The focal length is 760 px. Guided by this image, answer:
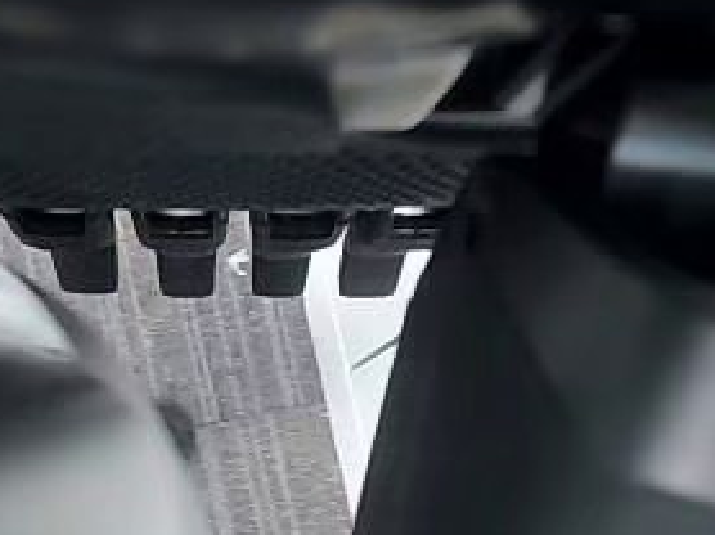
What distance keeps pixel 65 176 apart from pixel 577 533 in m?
0.063

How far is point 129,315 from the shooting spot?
59.1 centimetres

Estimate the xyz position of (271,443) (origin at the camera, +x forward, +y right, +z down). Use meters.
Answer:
(0.588, -0.066, 0.137)

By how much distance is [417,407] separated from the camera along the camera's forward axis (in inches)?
2.55

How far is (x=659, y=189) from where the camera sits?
0.174ft

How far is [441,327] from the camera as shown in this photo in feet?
0.206

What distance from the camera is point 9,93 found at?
0.063m

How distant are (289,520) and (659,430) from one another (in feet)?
1.857

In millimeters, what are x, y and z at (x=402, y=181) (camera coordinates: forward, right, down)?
(81, 4, -8)

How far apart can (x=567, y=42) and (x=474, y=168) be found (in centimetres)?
1.3

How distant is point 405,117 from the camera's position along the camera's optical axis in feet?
0.218

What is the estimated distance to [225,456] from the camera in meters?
0.581

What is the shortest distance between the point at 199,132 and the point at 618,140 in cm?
3.4

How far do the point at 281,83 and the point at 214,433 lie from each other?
55.3cm

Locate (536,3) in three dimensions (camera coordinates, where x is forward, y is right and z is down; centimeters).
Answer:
(5.4, 1.0, -1.6)

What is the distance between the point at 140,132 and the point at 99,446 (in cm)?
9.6

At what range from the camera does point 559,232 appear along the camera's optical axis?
0.053m

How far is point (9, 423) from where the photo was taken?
0.093m
